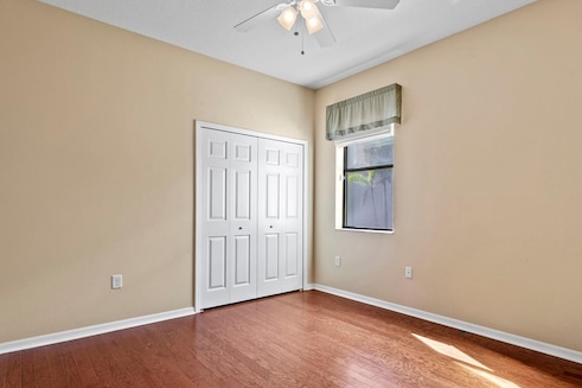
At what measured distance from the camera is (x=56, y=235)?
2962mm

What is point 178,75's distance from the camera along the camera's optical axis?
3.70 m

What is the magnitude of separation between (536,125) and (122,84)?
359 cm

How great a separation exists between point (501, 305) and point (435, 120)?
1.81 meters

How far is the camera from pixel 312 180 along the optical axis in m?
4.75

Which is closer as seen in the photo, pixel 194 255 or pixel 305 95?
pixel 194 255

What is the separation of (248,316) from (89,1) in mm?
3077

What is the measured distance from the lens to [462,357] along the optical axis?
244cm

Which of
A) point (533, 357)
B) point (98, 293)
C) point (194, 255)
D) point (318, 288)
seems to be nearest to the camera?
point (533, 357)

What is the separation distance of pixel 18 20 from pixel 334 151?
10.5 feet

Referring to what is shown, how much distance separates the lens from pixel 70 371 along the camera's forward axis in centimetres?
237

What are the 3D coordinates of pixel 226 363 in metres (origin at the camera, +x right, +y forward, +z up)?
(-0.45, 2.44, -1.22)

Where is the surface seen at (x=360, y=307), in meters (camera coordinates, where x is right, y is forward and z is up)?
(0.79, 3.76, -1.28)

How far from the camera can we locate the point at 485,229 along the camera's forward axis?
9.63ft

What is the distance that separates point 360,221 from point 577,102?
2.42 metres

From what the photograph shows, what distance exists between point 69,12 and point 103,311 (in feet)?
8.44

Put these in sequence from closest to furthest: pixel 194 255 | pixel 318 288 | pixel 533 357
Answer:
pixel 533 357 → pixel 194 255 → pixel 318 288

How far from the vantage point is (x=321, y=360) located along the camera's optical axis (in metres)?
2.46

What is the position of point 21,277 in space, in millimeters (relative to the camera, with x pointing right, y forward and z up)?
(-2098, 2812, -658)

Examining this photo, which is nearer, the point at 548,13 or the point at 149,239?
the point at 548,13

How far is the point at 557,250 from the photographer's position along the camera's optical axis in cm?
248

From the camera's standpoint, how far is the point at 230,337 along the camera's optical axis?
294cm

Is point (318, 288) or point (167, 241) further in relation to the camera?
point (318, 288)
